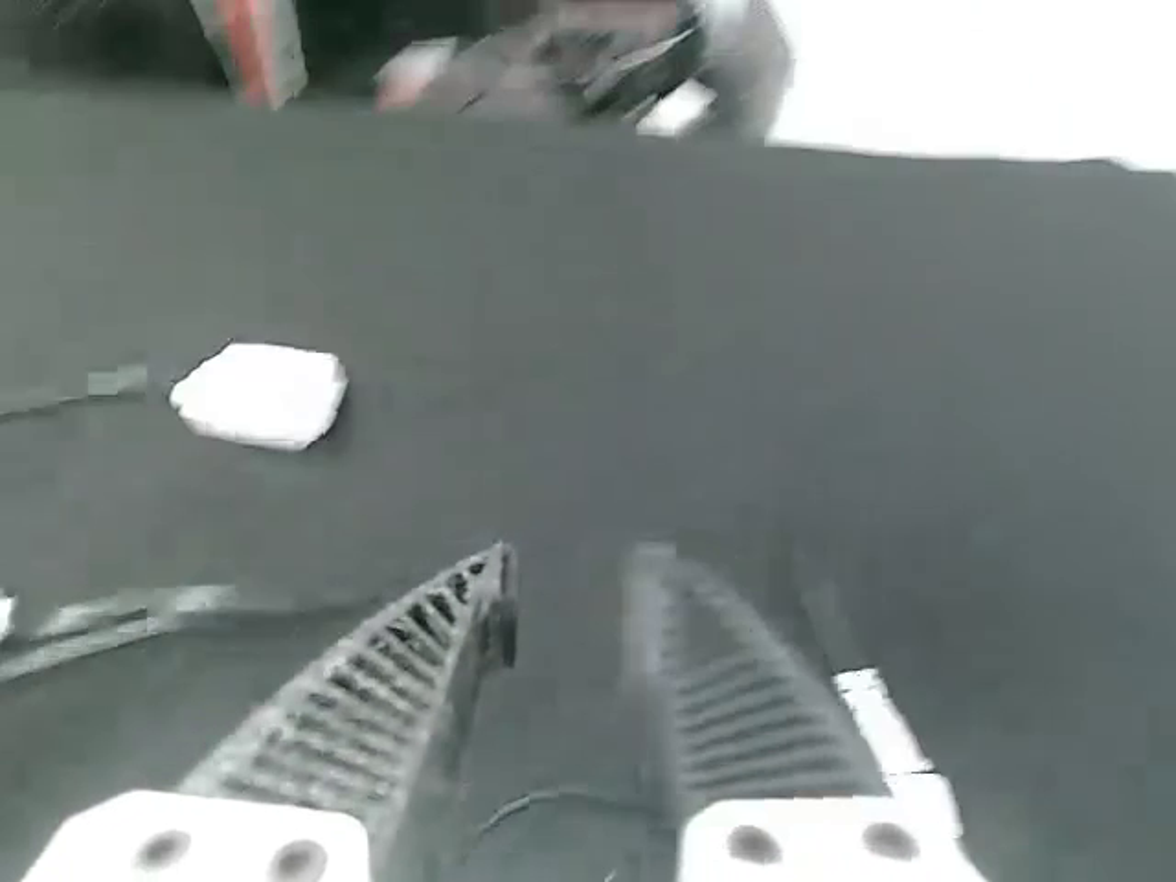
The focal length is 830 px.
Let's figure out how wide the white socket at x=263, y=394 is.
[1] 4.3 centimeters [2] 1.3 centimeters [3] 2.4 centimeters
1
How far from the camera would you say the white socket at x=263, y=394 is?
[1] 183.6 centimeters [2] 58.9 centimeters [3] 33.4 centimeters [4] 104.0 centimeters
3
